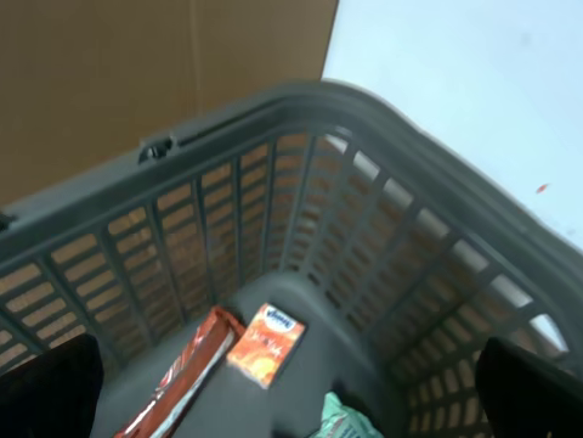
Horizontally, the gripper falls on this side of the orange snack packet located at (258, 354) in the photo: right
The vertical direction in the picture that takes the orange snack packet to the basket located at (293, 205) is up.
